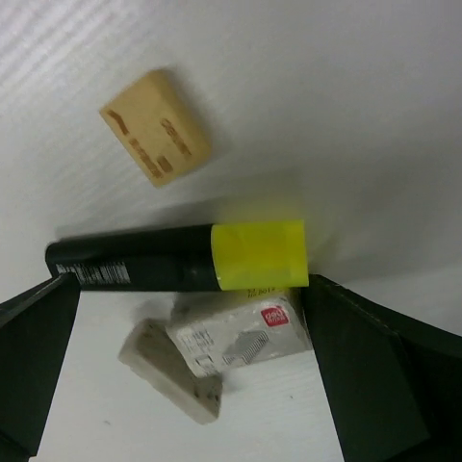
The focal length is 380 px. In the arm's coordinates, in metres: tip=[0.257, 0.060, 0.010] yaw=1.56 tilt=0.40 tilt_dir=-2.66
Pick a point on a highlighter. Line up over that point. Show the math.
Highlighter: at (233, 255)
Going straight down, the gripper lands at: (188, 282)
Gap right in the picture ≈ 0.018 m
Gap up in the picture ≈ 0.019 m
Picture right, in the arm's axes = (cos(yaw), sin(yaw)) = (cos(1.56), sin(1.56)) = (0.011, 1.000)
Picture up, in the arm's axes = (-sin(yaw), cos(yaw)) = (-1.000, 0.011)
Move = gap right · picture right + gap up · picture up = 0.018 · (0.011, 1.000) + 0.019 · (-1.000, 0.011) = (-0.019, 0.018) m
Target = tip + move = (0.257, 0.060) + (-0.019, 0.018) = (0.238, 0.078) m
Length of the move = √((-0.019)² + 0.018²) = 0.026 m
Lined up before moving (within 0.02 m)? 0.026 ≥ 0.02, so no
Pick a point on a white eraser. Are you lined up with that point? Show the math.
White eraser: at (149, 353)
Going straight down, the gripper lands at: (188, 282)
Gap right in the picture ≈ -0.016 m
Gap up in the picture ≈ -0.036 m
Picture right, in the arm's axes = (cos(yaw), sin(yaw)) = (cos(1.56), sin(1.56)) = (0.011, 1.000)
Picture up, in the arm's axes = (-sin(yaw), cos(yaw)) = (-1.000, 0.011)
Move = gap right · picture right + gap up · picture up = -0.016 · (0.011, 1.000) + (-0.036) · (-1.000, 0.011) = (0.036, -0.016) m
Target = tip + move = (0.257, 0.060) + (0.036, -0.016) = (0.293, 0.044) m
Length of the move = √(0.036² + (-0.016)²) = 0.039 m
Lined up (within 0.02 m)? 0.039 ≥ 0.02, so no
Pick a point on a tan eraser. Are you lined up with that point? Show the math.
Tan eraser: at (149, 119)
Going straight down, the gripper lands at: (188, 282)
Gap right in the picture ≈ -0.010 m
Gap up in the picture ≈ 0.064 m
Picture right, in the arm's axes = (cos(yaw), sin(yaw)) = (cos(1.56), sin(1.56)) = (0.011, 1.000)
Picture up, in the arm's axes = (-sin(yaw), cos(yaw)) = (-1.000, 0.011)
Move = gap right · picture right + gap up · picture up = -0.010 · (0.011, 1.000) + 0.064 · (-1.000, 0.011) = (-0.064, -0.009) m
Target = tip + move = (0.257, 0.060) + (-0.064, -0.009) = (0.193, 0.051) m
Length of the move = √((-0.064)² + (-0.009)²) = 0.065 m
Lined up (within 0.02 m)? 0.065 ≥ 0.02, so no
